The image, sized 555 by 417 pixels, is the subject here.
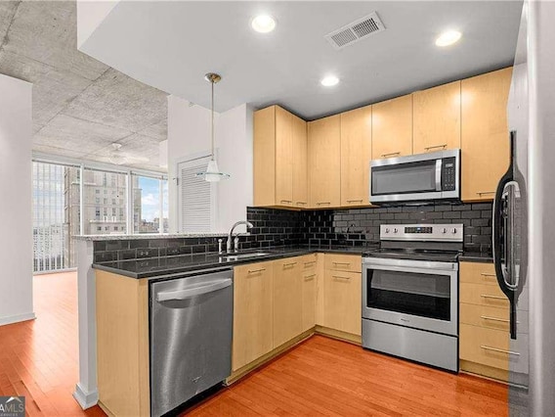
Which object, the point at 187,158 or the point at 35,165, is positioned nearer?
the point at 187,158

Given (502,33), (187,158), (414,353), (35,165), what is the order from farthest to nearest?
1. (35,165)
2. (187,158)
3. (414,353)
4. (502,33)

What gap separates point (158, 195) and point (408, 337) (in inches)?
305

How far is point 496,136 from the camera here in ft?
7.95

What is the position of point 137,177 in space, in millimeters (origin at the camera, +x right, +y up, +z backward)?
(-3928, 862, -8106)

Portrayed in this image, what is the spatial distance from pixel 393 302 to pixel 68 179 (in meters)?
7.58

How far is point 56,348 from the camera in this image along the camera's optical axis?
2.72m

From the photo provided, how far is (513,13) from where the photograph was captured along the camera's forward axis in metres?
1.78

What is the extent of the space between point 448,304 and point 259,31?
249cm

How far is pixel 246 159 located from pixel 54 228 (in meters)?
6.06

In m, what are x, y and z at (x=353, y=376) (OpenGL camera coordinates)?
(0.59, -1.30, -2.26)

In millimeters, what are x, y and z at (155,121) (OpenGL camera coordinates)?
(-2079, 1477, -4947)

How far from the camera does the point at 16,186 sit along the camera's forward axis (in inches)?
139

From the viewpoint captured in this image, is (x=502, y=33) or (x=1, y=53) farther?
(x=1, y=53)

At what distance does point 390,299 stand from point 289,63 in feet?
7.21

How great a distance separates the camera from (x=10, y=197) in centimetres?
347

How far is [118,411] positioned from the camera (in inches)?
68.1

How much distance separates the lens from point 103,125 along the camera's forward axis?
503 centimetres

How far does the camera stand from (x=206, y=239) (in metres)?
2.80

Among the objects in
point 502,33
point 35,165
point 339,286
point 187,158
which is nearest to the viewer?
point 502,33

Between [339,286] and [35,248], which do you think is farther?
[35,248]

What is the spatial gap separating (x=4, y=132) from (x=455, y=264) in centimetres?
499

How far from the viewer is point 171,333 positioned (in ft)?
5.66
